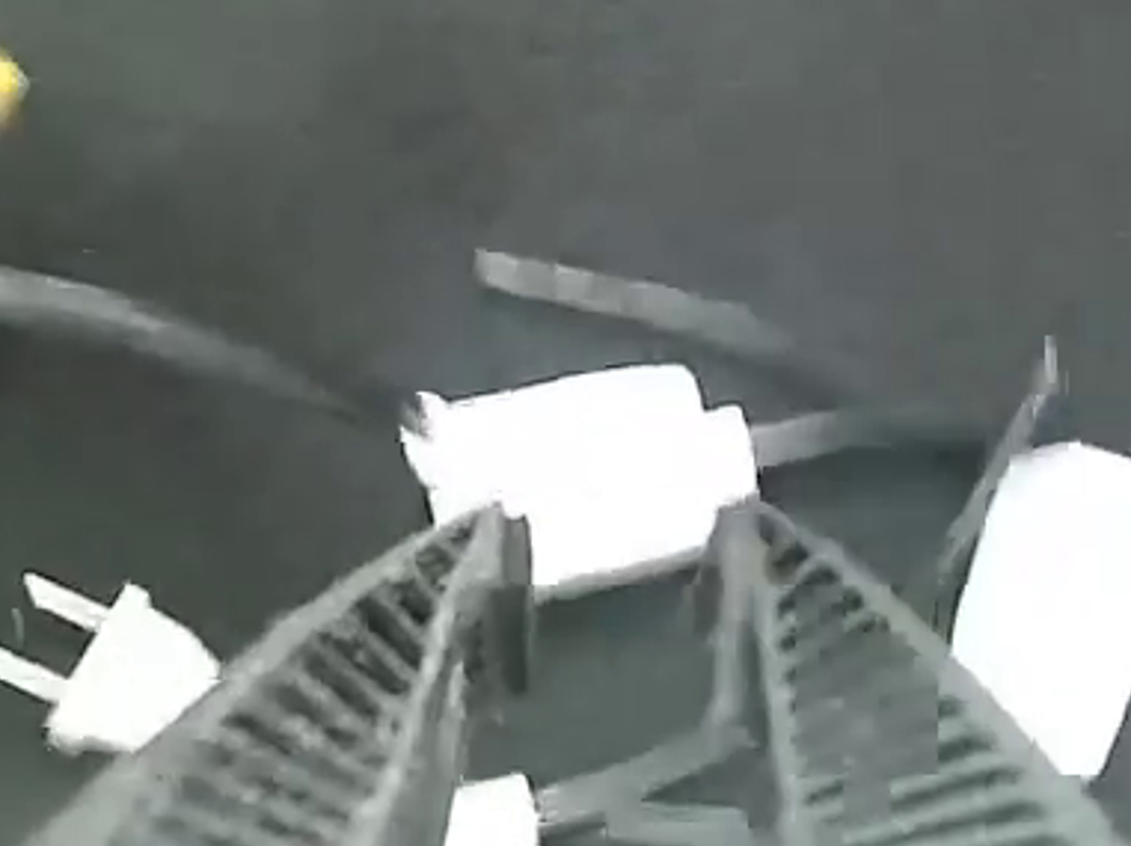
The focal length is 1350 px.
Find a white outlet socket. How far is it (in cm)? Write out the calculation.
Pixel: (583, 473)
Edges: (569, 377), (595, 583)
Size in the image = √((595 − 569)² + (583 − 377)²) = 208 px
Physical size ≈ 3.7 cm
Depth = focal length × physical size / size in the image = 1350 × 3.7 / 208 = 24.0 cm
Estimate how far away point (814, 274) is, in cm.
26.1
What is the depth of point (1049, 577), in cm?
22.1
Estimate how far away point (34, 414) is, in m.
0.237
